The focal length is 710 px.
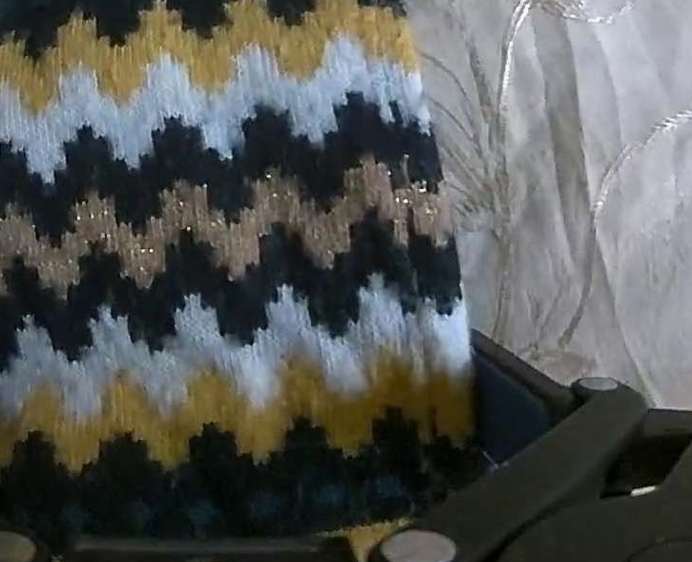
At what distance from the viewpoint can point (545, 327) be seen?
4.84 inches

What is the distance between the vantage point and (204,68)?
0.12 m

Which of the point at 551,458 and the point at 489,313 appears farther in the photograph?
the point at 489,313

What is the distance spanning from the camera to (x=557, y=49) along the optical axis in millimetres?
130

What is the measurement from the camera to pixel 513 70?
12.9cm

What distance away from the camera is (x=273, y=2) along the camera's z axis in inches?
4.69

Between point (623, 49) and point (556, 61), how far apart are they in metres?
0.02

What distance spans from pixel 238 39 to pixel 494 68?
0.05 m

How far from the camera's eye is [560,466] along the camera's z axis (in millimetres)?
76

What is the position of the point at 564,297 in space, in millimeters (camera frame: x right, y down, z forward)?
(39, 4, 124)

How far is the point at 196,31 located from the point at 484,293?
69mm

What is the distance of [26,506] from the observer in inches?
4.22

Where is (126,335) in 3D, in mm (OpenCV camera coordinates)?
(-35, 9, 111)

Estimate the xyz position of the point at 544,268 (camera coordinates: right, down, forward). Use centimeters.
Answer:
(3.6, -0.2, 12.4)

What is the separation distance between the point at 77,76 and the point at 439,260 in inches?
2.78

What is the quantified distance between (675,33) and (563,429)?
95 millimetres

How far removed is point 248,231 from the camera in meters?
0.11

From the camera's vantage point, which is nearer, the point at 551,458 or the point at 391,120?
the point at 551,458

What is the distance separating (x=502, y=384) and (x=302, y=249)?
0.126ft

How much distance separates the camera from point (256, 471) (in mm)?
110
